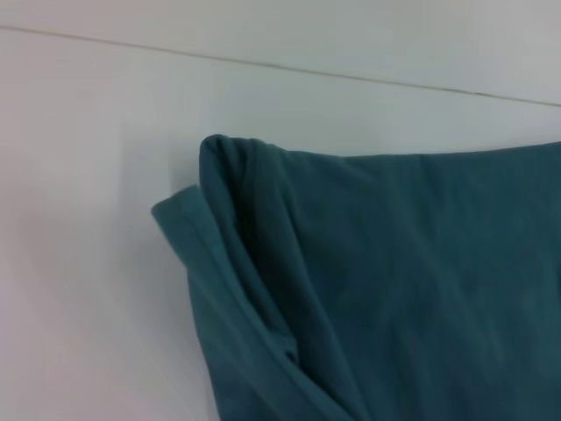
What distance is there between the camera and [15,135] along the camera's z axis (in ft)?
0.788

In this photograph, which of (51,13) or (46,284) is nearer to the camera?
(46,284)

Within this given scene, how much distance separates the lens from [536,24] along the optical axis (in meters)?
0.511

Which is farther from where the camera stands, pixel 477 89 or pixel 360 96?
pixel 477 89

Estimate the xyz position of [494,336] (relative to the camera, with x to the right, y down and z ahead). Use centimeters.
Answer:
(11.4, 6.4, 28.0)

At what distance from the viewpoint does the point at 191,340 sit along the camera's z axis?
0.223 metres

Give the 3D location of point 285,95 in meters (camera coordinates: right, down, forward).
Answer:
(0.006, -0.072, 0.322)

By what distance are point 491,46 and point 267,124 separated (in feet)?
0.838

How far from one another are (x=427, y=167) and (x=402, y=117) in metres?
0.043

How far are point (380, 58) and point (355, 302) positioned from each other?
0.200 metres

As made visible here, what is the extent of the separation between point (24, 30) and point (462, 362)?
27.4 cm

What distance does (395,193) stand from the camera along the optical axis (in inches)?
12.06

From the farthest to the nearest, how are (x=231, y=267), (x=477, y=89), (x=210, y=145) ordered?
(x=477, y=89) > (x=210, y=145) > (x=231, y=267)

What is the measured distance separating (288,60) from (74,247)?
0.187 metres

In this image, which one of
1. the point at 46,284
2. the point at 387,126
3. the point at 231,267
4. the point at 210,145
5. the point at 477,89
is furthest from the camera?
the point at 477,89

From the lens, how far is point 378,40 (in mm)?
392

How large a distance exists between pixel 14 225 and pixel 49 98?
2.79 inches

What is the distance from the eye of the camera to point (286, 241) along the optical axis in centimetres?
25.8

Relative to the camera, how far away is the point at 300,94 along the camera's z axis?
328 millimetres

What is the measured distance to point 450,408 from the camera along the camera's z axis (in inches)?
9.73

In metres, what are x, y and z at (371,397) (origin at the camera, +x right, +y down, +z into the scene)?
(0.043, 0.082, 0.238)

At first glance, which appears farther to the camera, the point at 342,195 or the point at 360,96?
the point at 360,96

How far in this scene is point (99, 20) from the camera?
0.295m
